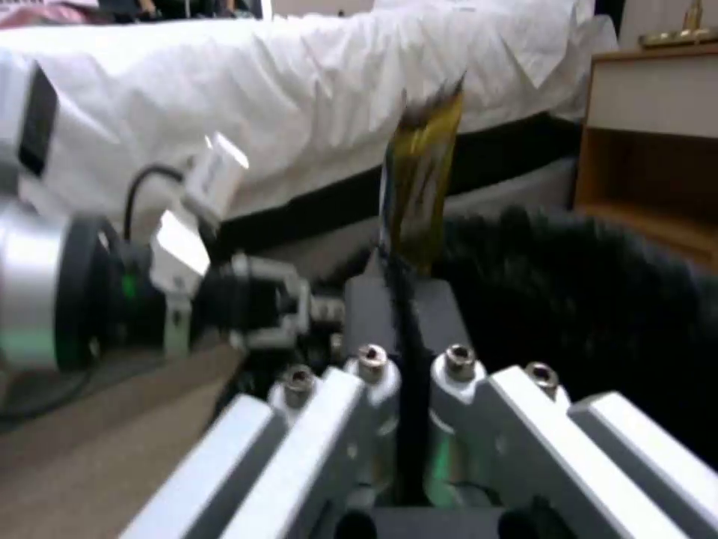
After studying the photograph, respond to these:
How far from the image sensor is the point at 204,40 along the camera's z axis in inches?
26.23

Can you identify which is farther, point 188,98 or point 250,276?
point 188,98

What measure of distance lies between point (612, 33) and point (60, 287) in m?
1.658

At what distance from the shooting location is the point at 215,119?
2.201ft

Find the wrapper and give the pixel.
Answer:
(422,180)

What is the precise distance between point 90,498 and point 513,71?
3.909ft

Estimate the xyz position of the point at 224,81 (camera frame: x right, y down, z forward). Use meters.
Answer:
(-0.252, -0.263, 0.674)

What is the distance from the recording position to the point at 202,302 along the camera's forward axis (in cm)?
21.2

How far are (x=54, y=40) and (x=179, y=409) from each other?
535mm

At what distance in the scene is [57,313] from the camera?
18.0 cm

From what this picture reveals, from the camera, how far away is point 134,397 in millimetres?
790

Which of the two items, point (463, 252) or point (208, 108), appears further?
point (208, 108)

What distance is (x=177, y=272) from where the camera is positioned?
7.95 inches

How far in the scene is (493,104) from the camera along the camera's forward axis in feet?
3.300

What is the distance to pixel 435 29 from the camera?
35.32 inches

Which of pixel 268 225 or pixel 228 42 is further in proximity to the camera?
pixel 268 225

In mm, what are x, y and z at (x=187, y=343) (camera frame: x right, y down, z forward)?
(-102, 33, 215)

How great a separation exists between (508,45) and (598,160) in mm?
513
